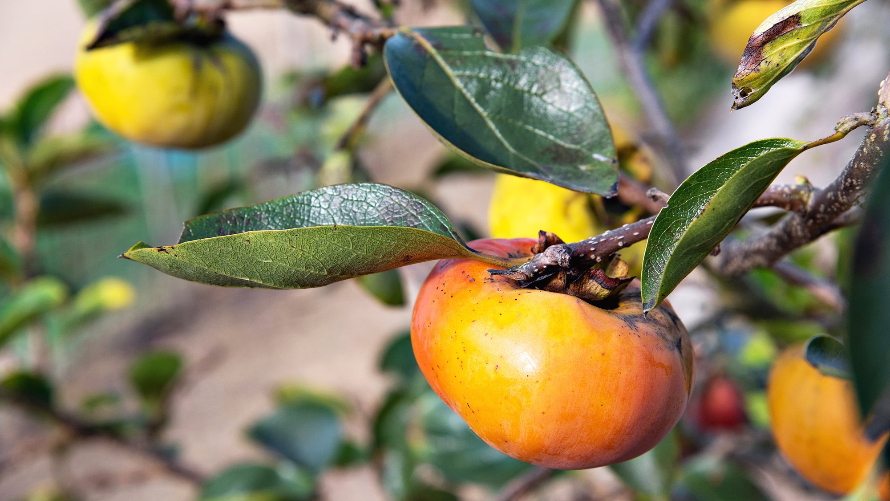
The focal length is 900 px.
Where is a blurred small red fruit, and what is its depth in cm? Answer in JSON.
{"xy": [721, 405], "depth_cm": 72.0}
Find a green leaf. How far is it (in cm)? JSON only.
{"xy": [310, 239], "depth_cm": 22.1}
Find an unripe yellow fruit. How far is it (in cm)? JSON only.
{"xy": [171, 89], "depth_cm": 39.1}
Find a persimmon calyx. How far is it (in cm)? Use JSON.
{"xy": [568, 275], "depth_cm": 23.9}
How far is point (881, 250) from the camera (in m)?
0.168
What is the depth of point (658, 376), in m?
0.228
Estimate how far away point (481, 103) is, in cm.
29.4
